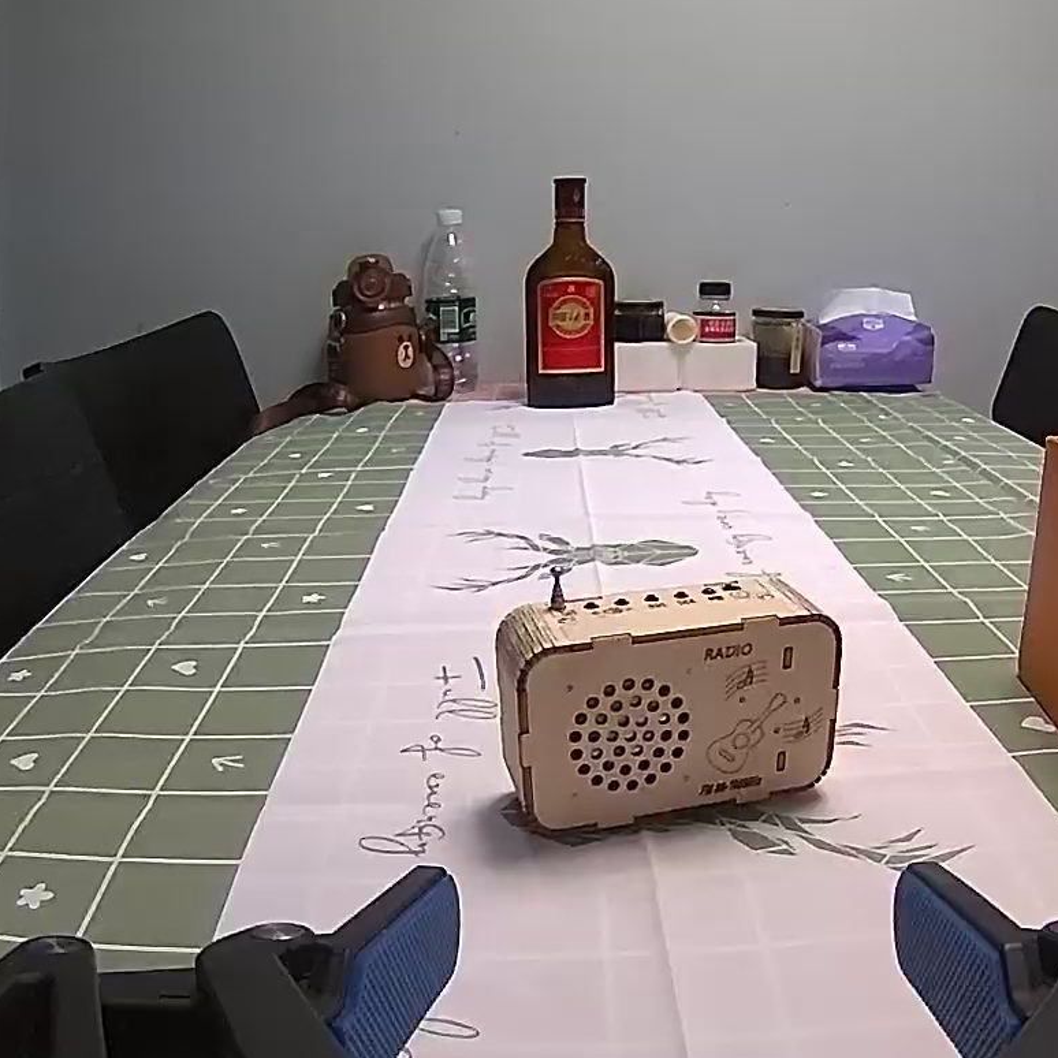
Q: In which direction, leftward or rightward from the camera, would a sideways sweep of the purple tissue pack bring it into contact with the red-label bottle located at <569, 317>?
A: Leftward.
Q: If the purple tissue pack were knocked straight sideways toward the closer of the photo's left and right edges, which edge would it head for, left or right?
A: Right.
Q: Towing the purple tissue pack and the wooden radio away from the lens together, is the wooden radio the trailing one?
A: Yes.
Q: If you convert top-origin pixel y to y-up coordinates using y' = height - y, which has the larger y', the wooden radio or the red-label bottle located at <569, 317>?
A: The red-label bottle.
